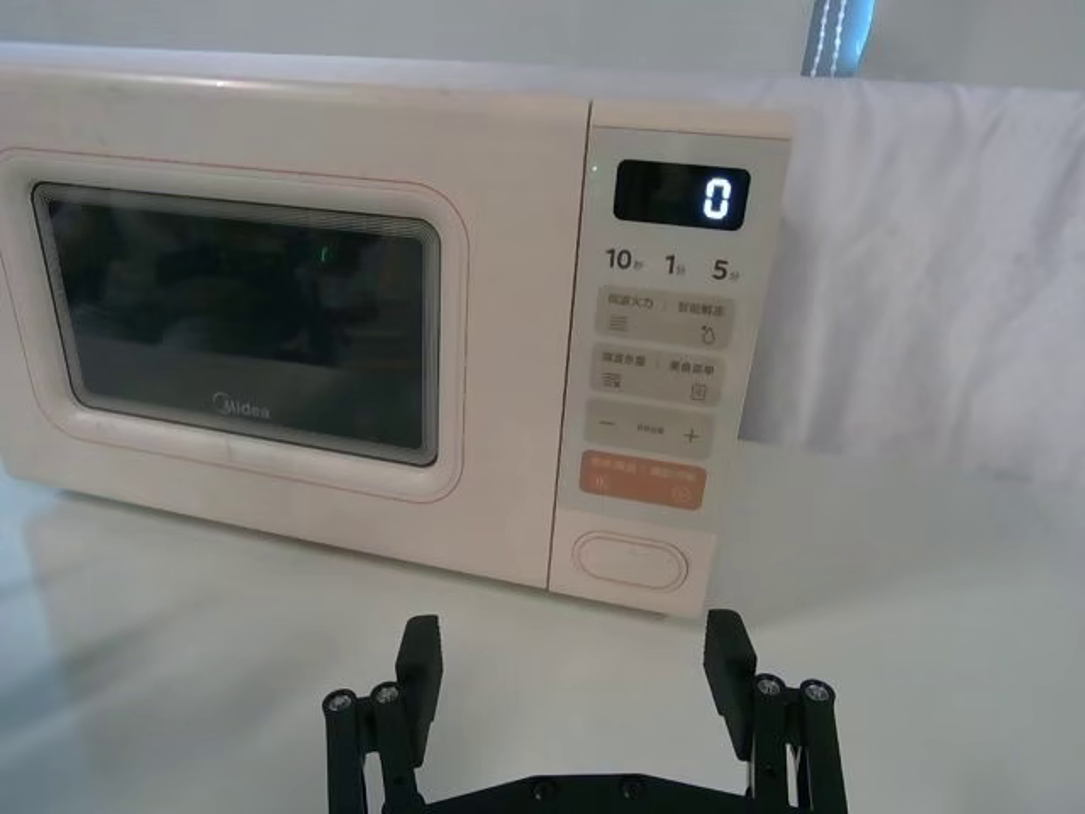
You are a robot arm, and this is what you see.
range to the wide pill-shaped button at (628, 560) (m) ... 0.339
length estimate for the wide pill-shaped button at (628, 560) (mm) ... 59
